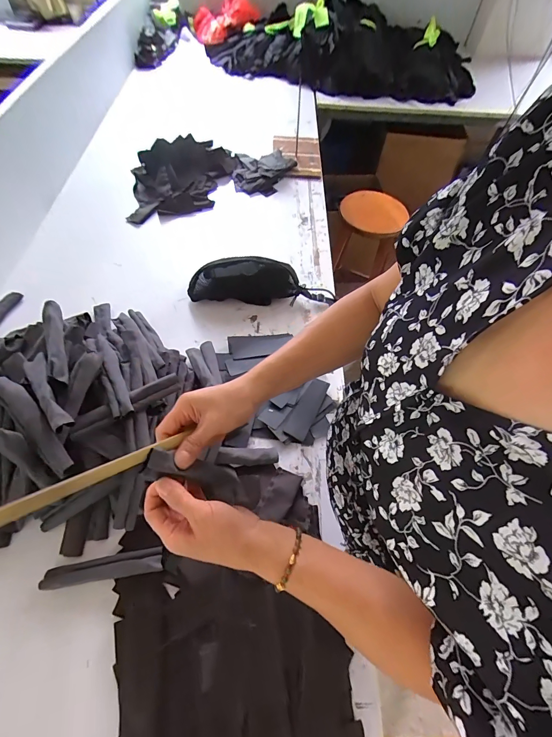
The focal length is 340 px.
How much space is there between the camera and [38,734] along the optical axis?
465 millimetres

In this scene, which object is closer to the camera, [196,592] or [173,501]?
[173,501]

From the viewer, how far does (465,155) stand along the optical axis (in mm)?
1746

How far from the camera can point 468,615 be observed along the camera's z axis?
0.723 ft

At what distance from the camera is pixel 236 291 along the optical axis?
871mm

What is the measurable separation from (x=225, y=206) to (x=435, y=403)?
1.096 m

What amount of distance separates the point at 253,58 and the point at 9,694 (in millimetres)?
2377

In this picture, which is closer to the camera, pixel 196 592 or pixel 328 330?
pixel 328 330

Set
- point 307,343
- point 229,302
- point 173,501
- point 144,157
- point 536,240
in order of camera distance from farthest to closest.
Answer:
point 144,157 > point 229,302 > point 307,343 > point 173,501 > point 536,240

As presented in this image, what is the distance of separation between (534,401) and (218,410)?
0.934 ft

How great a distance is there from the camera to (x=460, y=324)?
0.246 metres

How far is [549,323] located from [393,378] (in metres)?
0.125

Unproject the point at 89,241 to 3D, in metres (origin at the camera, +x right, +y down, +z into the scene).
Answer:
(-0.742, -0.506, 1.345)

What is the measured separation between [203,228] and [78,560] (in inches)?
40.21

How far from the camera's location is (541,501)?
18.9 cm

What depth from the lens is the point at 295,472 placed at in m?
0.659

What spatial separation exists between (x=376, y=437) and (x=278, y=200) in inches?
43.77

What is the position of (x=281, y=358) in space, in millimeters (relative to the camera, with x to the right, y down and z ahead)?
(7, -13, 421)

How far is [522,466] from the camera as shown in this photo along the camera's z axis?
0.200 m

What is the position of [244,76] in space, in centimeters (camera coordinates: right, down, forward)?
(-15.4, -143.4, 166.3)

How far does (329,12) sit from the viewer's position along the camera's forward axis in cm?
153.0

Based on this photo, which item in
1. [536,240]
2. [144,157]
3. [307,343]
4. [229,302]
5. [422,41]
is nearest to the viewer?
[536,240]

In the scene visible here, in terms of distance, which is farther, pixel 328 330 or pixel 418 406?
pixel 328 330
